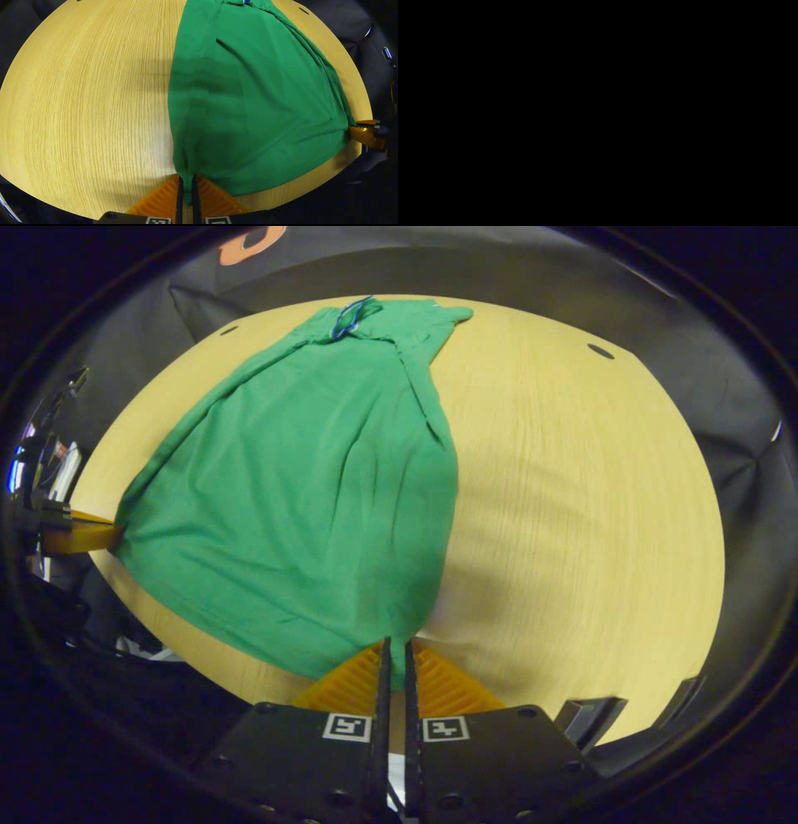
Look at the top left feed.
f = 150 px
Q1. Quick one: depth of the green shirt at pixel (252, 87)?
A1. approx. 18.3 cm

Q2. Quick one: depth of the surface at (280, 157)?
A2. approx. 16.1 cm

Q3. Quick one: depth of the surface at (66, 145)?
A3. approx. 12.1 cm

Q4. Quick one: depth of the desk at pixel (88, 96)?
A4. approx. 14.4 cm

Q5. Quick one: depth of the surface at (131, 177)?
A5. approx. 12.8 cm

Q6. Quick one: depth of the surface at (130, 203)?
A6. approx. 11.8 cm

